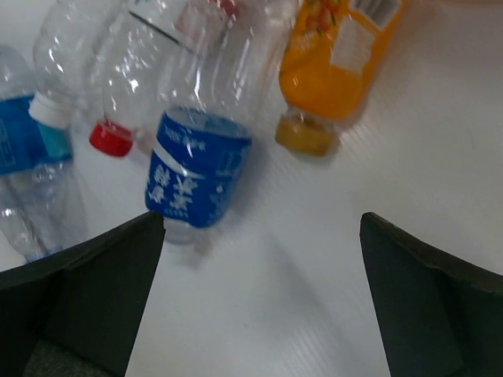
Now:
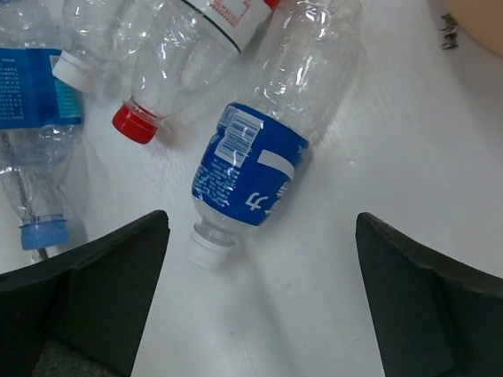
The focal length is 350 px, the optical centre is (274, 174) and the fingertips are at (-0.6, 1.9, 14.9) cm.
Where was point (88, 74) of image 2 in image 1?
[62, 111]
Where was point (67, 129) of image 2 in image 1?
[58, 166]
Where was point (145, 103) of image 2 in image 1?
[117, 119]
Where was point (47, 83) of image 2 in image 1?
[31, 127]
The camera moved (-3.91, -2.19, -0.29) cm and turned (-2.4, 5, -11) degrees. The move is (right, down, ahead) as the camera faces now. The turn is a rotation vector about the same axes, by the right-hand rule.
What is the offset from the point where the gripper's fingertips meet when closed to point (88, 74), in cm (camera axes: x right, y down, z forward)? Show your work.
Match in image 1: (62, 111)
Lens distortion: small
Corrected for the turn = (62, 111) rotated by (2.4, -5, 11) degrees = (34, 46)
Disparity in x = 34 - 88 = -54 px
Pixels from centre = 34 - 274 = -240 px
Depth = (focal length × move right - pixels from centre × move ahead) / disparity = (350 × (-3.91) - (-240) × (-0.29)) / (-54) = (-1368.5 - 69.6) / (-54) = -1438.1 / (-54) = 26.6 cm
Right of the camera ≈ -14.3 cm
Down from the camera ≈ -7.7 cm
From the fingertips = (right, down, depth) - fingertips = (-14.3, -7.7, 26.6) - (-0.6, 1.9, 14.9) = (-13.7, -9.6, 11.7) cm
Between the fingers? no
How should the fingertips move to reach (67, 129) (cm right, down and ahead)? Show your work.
Match in image 1: (58, 166)
Lens distortion: small
Corrected for the turn = (58, 166) rotated by (2.4, -5, 11) degrees = (20, 104)
Disparity in x = 20 - 67 = -47 px
Pixels from centre = 20 - 274 = -254 px
Depth = (focal length × move right - pixels from centre × move ahead) / disparity = (350 × (-3.91) - (-254) × (-0.29)) / (-47) = (-1368.5 - 73.66) / (-47) = -1442.16 / (-47) = 30.7 cm
Right of the camera ≈ -18.4 cm
Down from the camera ≈ -4.0 cm
From the fingertips = (right, down, depth) - fingertips = (-18.4, -4.0, 30.7) - (-0.6, 1.9, 14.9) = (-17.8, -5.9, 15.8) cm
Between the fingers? no
